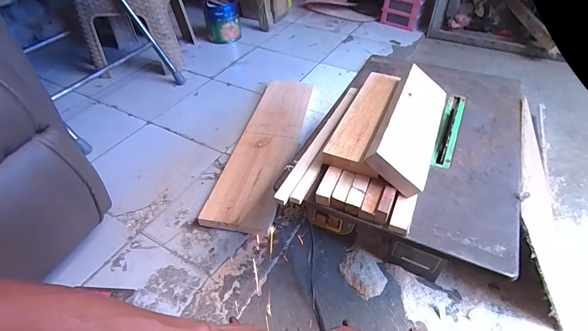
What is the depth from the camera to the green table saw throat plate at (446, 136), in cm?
56.5
